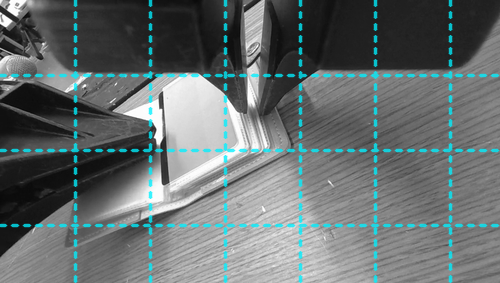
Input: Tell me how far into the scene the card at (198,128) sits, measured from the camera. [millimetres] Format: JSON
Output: {"estimate_mm": 157}
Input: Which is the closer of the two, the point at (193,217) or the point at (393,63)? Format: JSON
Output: {"estimate": "point at (393,63)"}
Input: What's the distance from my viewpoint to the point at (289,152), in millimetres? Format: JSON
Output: {"estimate_mm": 132}
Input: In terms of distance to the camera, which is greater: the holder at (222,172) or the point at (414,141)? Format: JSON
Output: {"estimate": "holder at (222,172)"}
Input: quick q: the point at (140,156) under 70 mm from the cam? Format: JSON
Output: {"estimate": false}
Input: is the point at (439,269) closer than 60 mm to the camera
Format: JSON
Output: {"estimate": false}
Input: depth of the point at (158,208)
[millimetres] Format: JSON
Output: {"estimate_mm": 155}
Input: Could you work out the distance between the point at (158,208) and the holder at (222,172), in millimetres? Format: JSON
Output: {"estimate_mm": 49}
